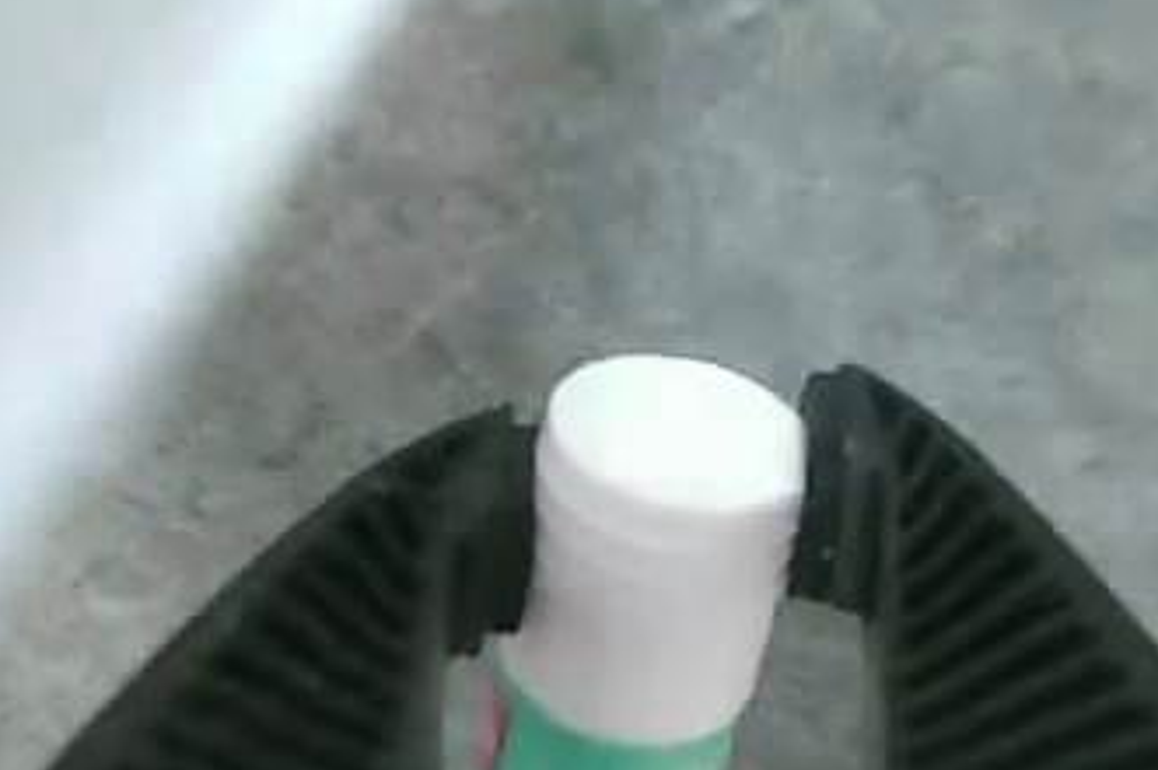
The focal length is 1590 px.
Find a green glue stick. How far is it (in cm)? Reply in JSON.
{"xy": [669, 463], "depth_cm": 12.3}
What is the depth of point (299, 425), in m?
0.16
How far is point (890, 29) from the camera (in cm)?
15.0
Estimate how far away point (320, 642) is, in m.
0.10
